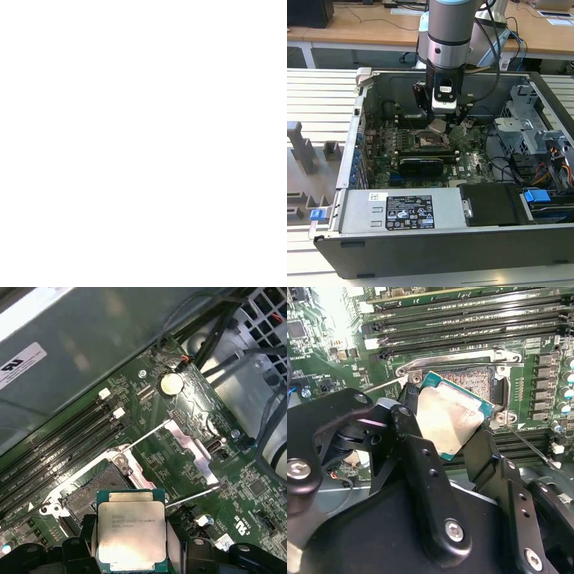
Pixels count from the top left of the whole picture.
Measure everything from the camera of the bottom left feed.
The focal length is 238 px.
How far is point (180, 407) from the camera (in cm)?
21.6
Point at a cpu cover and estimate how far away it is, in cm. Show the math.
Pixel: (193, 449)
Edges: (172, 420), (217, 481)
Apparent span = √((217 - 172)² + (481 - 420)²) = 76 px
Actual span ≈ 6.9 cm
Depth = focal length × actual span / apparent span = 238 × 6.9 / 76 = 21.6 cm
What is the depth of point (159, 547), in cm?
14.8
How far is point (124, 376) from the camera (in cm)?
21.7
